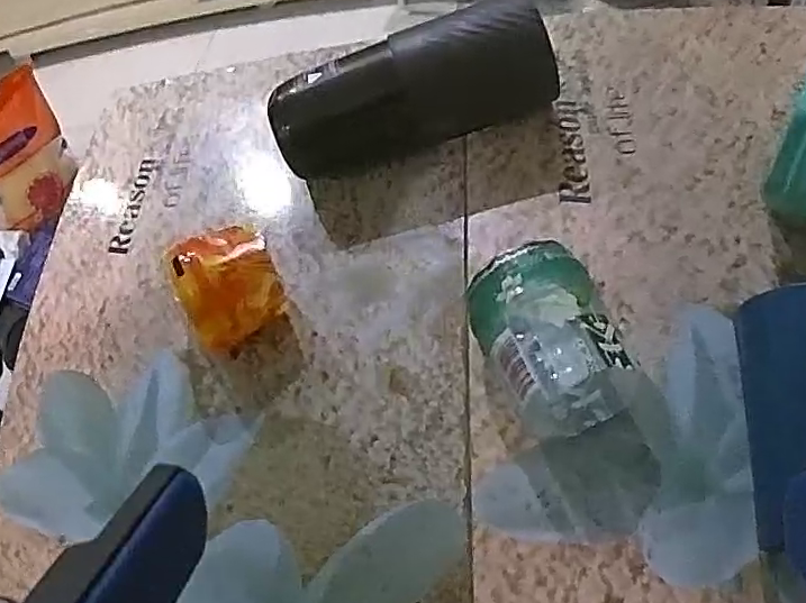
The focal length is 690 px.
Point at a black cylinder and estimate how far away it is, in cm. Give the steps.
Pixel: (438, 80)
Edge pixels: (275, 139), (549, 42)
Size in pixels = √((549 - 275)² + (139 - 42)²) = 291 px
Actual size ≈ 17.4 cm
Distance = focal length × actual size / size in pixels = 690 × 17.4 / 291 = 41.3 cm
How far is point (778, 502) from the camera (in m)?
0.26
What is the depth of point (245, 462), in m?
0.34
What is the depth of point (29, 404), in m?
0.37
